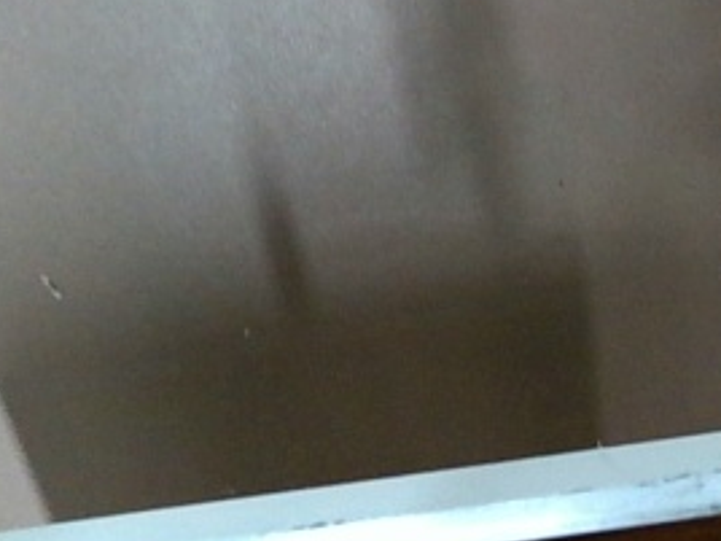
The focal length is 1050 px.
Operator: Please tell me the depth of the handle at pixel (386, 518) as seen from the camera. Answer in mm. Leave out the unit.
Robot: 162
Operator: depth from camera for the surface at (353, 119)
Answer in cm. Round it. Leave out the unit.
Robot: 28
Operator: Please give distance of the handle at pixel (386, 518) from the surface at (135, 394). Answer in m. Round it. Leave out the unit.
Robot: 0.18
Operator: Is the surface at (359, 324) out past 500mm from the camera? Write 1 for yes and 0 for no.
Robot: 0
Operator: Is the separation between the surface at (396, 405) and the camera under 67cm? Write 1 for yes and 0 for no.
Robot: 1
